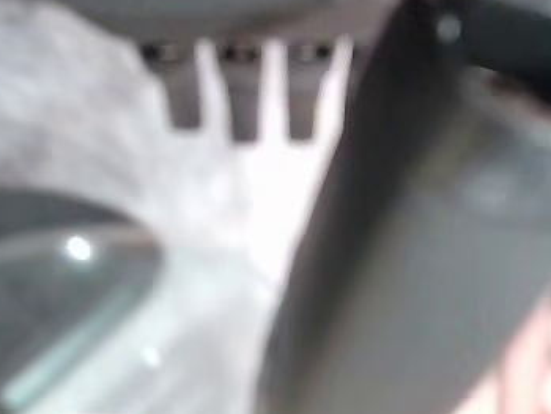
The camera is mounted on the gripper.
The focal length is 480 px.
Between the spot at pixel column 178, row 60 and the spot at pixel column 186, row 373, which is nearer the lens? Reply in plain English. Answer: Pretty sure it's the spot at pixel column 178, row 60.
What's the depth to the spot at pixel column 405, row 307 in centimetres? Reply in plain English. Answer: 6.9cm from the camera.
Estimate the true distance between the spot at pixel column 117, row 320 and the spot at pixel column 178, row 60. Use centimetres. Reply in plain English. Answer: Approximately 26.2cm.
The spot at pixel column 432, row 373: less than 4cm from camera? (Y/N) Answer: N
Checking: how far is the spot at pixel column 128, row 254 from my camera right now in centimetres? Reply in plain English. Answer: The depth is 34.5cm.
Could you estimate how far the spot at pixel column 117, row 320 is from the camera in centimetres? Reply in plain English. Answer: I'd estimate 34.2cm.
